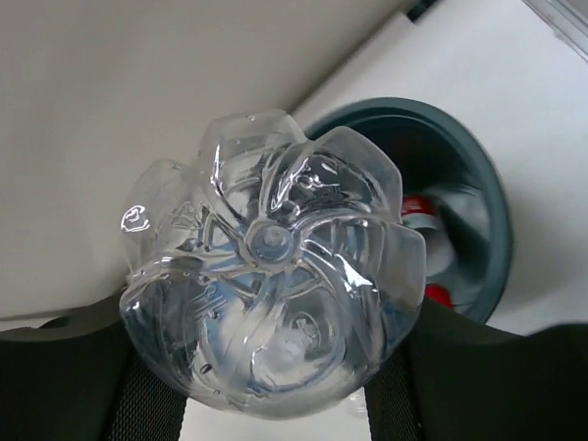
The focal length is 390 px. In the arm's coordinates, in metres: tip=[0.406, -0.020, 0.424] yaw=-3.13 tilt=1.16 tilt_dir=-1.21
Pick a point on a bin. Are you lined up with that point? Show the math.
Bin: at (495, 216)
Spot straight below the gripper: (496, 265)
Gap right in the image ~ 0.046 m
Gap up in the image ~ 0.029 m
Image right, in the arm's axes = (cos(yaw), sin(yaw)) = (cos(-3.13), sin(-3.13)) = (-1.000, -0.012)
Image up, in the arm's axes = (-sin(yaw), cos(yaw)) = (0.012, -1.000)
Move = gap right * image right + gap up * image up = 0.046 * (-1.000, -0.012) + 0.029 * (0.012, -1.000) = (-0.046, -0.030) m
Goal = tip + move = (0.406, -0.020) + (-0.046, -0.030) = (0.360, -0.050) m
Length of the move = sqrt((-0.046)**2 + (-0.030)**2) = 0.055 m
Lined up (within 0.02 m)? 0.055 >= 0.02, so no
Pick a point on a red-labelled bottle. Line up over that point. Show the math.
Red-labelled bottle: at (423, 210)
Spot straight below the gripper: (496, 265)
Gap right in the image ~ -0.053 m
Gap up in the image ~ 0.061 m
Image right, in the arm's axes = (cos(yaw), sin(yaw)) = (cos(-3.13), sin(-3.13)) = (-1.000, -0.012)
Image up, in the arm's axes = (-sin(yaw), cos(yaw)) = (0.012, -1.000)
Move = gap right * image right + gap up * image up = -0.053 * (-1.000, -0.012) + 0.061 * (0.012, -1.000) = (0.054, -0.060) m
Goal = tip + move = (0.406, -0.020) + (0.054, -0.060) = (0.460, -0.080) m
Length of the move = sqrt(0.054**2 + (-0.060)**2) = 0.081 m
Already lined up (within 0.02 m)? 0.081 >= 0.02, so no
